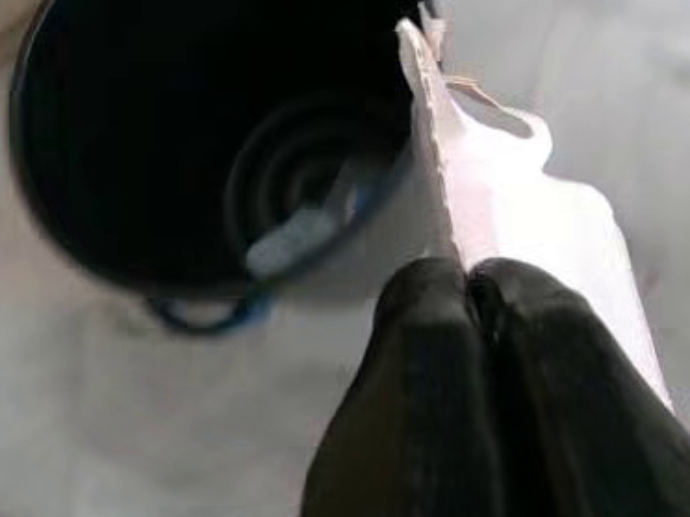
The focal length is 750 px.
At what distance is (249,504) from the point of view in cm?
70.6

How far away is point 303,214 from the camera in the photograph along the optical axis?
2.402ft

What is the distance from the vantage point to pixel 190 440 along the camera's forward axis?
73.6 centimetres

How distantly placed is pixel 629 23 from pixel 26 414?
72.7 cm

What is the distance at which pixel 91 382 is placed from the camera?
2.576 ft

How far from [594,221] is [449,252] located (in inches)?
2.37

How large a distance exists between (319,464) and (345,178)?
0.667m

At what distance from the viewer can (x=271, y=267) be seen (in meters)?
0.726

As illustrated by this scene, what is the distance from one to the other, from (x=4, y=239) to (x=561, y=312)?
864 mm

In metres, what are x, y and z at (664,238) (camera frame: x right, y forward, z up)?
(0.286, 0.664, 0.018)

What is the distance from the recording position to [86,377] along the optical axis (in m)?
0.788

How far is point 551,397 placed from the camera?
0.063 m

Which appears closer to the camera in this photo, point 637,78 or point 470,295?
point 470,295

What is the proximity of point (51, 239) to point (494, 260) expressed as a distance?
43.8cm

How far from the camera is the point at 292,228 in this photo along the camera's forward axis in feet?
2.403

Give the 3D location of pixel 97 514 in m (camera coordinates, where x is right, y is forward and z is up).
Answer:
(-0.244, 0.753, -0.252)

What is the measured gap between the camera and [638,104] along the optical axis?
688 millimetres

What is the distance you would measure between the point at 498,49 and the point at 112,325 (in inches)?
18.95

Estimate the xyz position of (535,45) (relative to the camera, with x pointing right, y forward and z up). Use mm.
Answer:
(185, 719, 207)
